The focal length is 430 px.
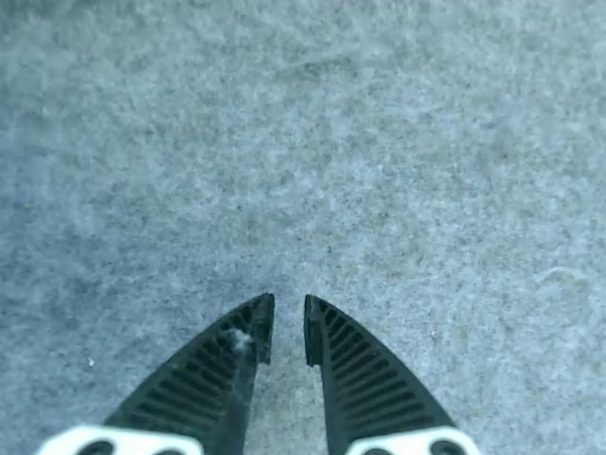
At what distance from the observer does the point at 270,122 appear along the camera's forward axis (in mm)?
165

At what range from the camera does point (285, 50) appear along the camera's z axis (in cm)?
17.0

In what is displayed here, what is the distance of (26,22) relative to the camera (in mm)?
153

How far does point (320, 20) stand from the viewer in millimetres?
175

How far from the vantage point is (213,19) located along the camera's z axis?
166 millimetres

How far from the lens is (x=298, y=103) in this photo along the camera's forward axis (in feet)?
0.552
